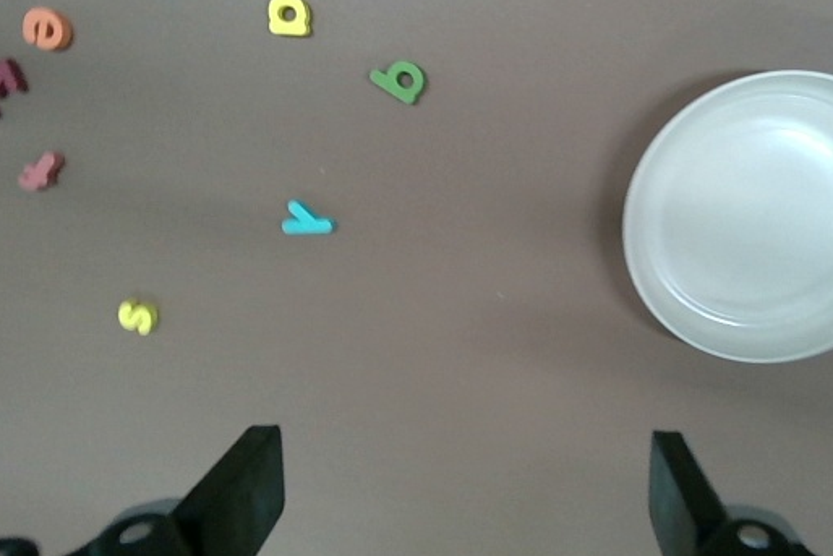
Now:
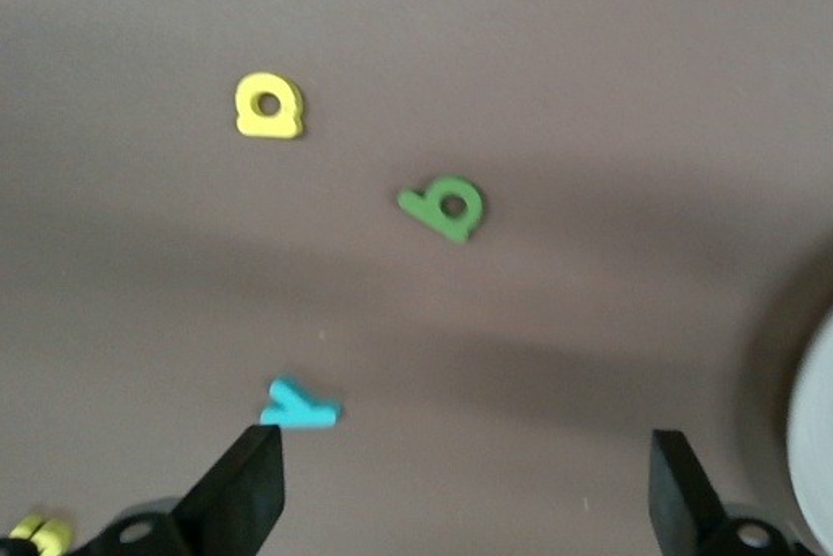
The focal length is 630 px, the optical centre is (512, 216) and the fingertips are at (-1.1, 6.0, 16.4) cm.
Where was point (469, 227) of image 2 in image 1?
[415, 94]
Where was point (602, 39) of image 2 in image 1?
out of view
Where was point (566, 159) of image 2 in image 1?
[477, 48]
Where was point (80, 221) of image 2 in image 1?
[168, 94]
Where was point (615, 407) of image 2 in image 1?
[515, 219]
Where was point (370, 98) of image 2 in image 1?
[352, 9]
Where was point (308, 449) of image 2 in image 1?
[314, 251]
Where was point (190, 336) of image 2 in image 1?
[237, 171]
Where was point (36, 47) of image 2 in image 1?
out of view
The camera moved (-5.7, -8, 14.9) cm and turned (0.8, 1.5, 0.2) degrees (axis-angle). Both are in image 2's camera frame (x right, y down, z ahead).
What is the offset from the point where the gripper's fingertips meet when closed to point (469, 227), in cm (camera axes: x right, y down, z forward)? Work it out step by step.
In image 1: (415, 94)
Lens distortion: small
Corrected for the turn = (415, 94) rotated by (-0.8, -1.5, -0.2) degrees = (398, 103)
Parallax in y = 103 − 227 = -124 px
Pixels from centre = 103 − 216 = -113 px
Depth = (focal length × move down − pixels from centre × move ahead) ÷ parallax = (630 × (-8) − (-113) × 14.9) ÷ (-124) = (-5040 − (-1683.7)) ÷ (-124) = -3356.3 ÷ (-124) = 27.1 cm
Right of the camera = (x − centre x) × depth ÷ focal length = (469 − 512) × 27.1 ÷ 630 = -1.8 cm
Down from the camera = (y − centre y) × depth ÷ focal length = (227 − 216) × 27.1 ÷ 630 = 0.5 cm
Offset = (right, down, depth) − fingertips = (-1.8, 0.5, 27.1) − (-1.1, 6.0, 16.4) = (-0.7, -5.5, 10.7) cm
Would the fingertips close on that exact spot? no
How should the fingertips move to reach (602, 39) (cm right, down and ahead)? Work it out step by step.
In image 1: out of view, so can't triangulate
Estimated depth ≈ 25.2 cm
Right of the camera = (x − centre x) × depth ÷ focal length = (602 − 512) × 25.2 ÷ 630 = 3.6 cm
Down from the camera = (y − centre y) × depth ÷ focal length = (39 − 216) × 25.2 ÷ 630 = -7.1 cm
Offset = (right, down, depth) − fingertips = (3.6, -7.1, 25.2) − (-1.1, 6.0, 16.4) = (4.7, -13.1, 8.8) cm
Would the fingertips close on that exact spot? no
